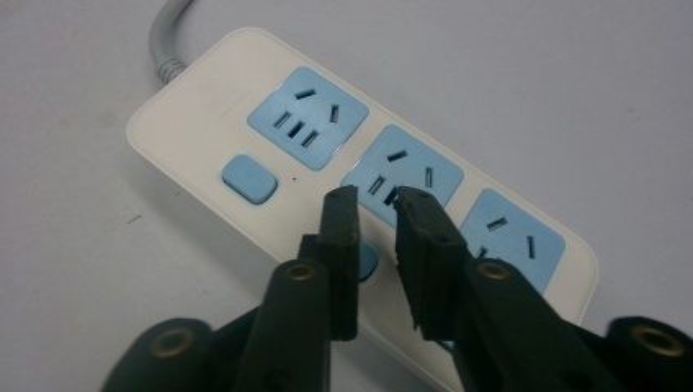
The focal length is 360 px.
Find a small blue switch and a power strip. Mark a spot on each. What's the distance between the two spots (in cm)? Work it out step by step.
Small blue switch: pixel (245, 175), depth ≈ 12.0 cm
Power strip: pixel (259, 129), depth ≈ 12.8 cm
Offset across the image ≈ 1.7 cm
Depth offset = 12.8 - 12.0 = 0.8 cm
Straight-line distance = √(offset across the image² + depth offset²) = √(1.7² + 0.8²) = 1.9 cm
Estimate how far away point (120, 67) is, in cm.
16.7
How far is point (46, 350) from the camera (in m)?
0.123
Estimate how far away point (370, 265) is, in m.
0.114
